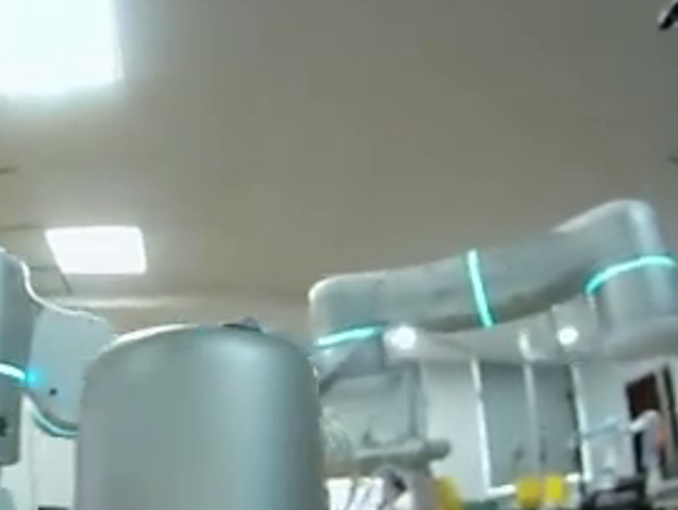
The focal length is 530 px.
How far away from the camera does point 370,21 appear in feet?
6.601

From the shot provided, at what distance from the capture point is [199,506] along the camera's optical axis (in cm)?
7.4

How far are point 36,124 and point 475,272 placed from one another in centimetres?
220.6

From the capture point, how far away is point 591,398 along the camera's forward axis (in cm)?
502.7

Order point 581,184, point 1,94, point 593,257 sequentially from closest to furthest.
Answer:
point 593,257 → point 1,94 → point 581,184

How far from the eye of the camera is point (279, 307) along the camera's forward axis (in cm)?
435.9

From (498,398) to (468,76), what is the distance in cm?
401.5

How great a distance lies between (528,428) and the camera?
5241 millimetres

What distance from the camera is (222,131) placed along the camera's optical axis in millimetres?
2475

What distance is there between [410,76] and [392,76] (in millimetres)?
83

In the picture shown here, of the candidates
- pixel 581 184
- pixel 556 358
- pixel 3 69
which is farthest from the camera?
pixel 556 358

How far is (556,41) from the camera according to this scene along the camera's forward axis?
2.159 metres

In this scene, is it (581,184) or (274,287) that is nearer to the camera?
(581,184)

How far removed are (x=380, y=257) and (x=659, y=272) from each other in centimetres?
333.6

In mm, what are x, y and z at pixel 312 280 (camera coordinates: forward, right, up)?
(4090, -202, -193)

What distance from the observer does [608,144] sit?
9.431 feet

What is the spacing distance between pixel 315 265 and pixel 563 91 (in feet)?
7.067

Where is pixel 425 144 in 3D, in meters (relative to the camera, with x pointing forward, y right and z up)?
(2.784, 0.475, 0.589)

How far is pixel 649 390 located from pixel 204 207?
16.126ft

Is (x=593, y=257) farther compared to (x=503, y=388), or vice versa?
(x=503, y=388)

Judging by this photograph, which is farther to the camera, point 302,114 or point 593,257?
point 302,114

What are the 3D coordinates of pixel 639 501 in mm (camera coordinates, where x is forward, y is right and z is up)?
(2621, 1924, -1345)

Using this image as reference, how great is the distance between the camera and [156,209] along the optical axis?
2.961 m
